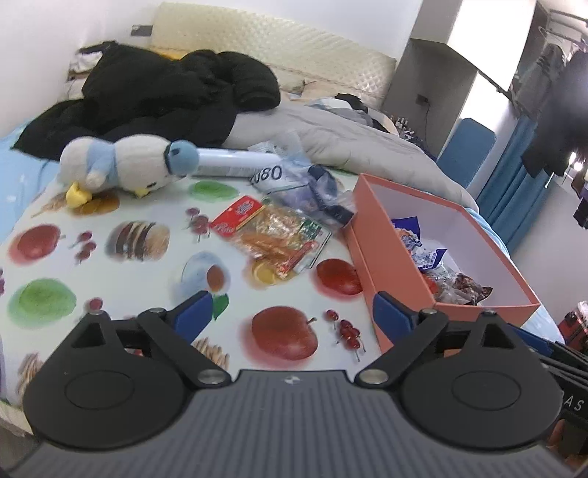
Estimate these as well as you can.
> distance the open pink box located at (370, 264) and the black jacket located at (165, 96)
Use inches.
23.5
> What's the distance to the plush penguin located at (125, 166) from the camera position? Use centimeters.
38.3
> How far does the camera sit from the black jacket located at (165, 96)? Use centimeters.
56.2
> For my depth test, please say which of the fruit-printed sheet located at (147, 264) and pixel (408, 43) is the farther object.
pixel (408, 43)
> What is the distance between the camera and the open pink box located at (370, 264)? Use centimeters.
42.3
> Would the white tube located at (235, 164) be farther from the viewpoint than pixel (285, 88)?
no
